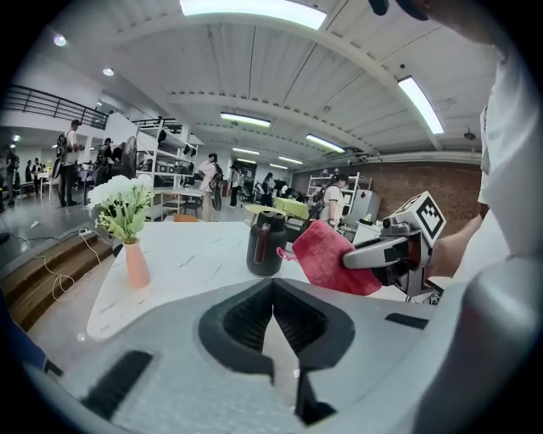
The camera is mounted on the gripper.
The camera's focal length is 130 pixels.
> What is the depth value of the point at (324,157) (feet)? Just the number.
15.8
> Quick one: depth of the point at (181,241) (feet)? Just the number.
1.7
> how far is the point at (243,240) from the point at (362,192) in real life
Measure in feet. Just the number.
11.9
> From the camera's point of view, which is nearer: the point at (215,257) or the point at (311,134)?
point at (215,257)
